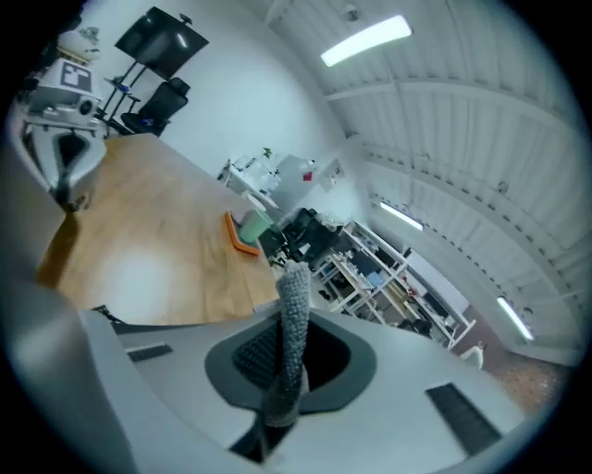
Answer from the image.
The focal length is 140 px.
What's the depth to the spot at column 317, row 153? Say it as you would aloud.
two hundred fifty centimetres
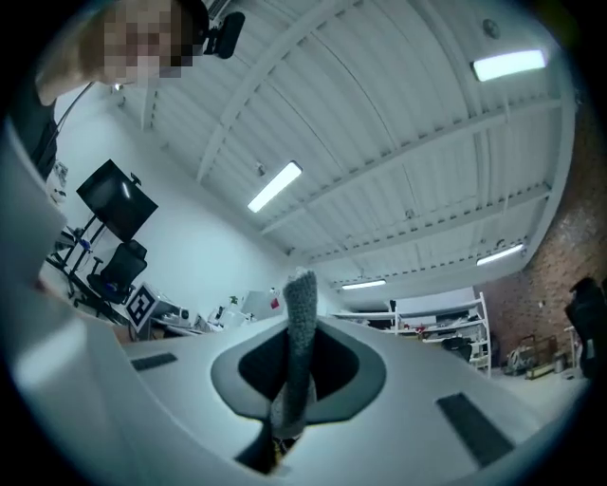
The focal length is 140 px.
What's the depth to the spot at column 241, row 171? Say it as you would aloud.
two hundred fourteen centimetres
